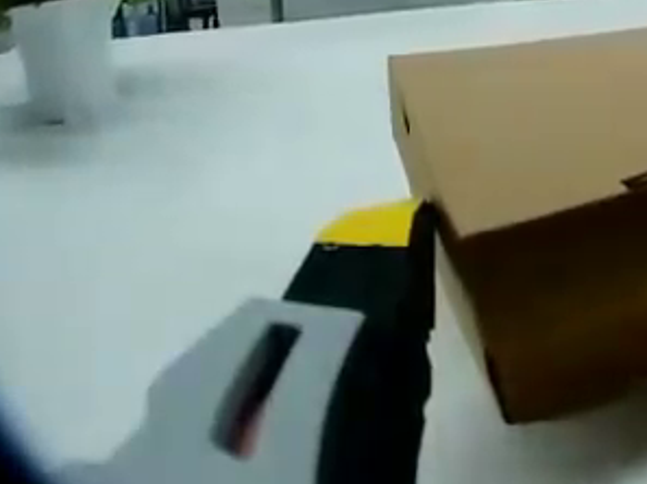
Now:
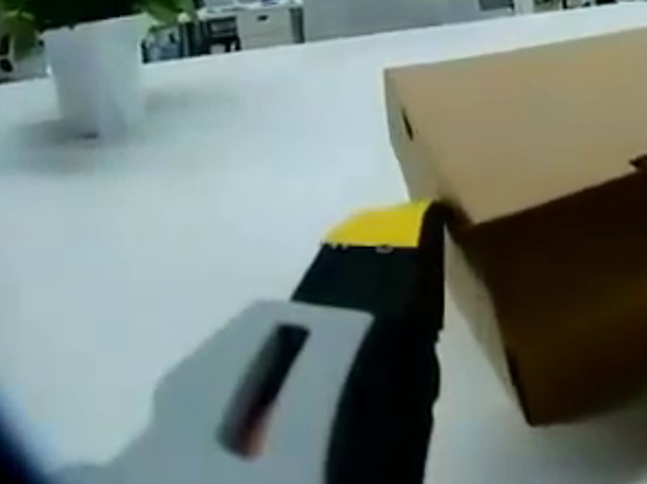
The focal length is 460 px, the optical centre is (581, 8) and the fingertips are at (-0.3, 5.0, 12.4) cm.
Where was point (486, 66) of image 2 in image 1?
[484, 60]
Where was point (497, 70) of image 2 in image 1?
[495, 65]
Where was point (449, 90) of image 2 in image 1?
[443, 85]
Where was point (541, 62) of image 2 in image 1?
[539, 58]
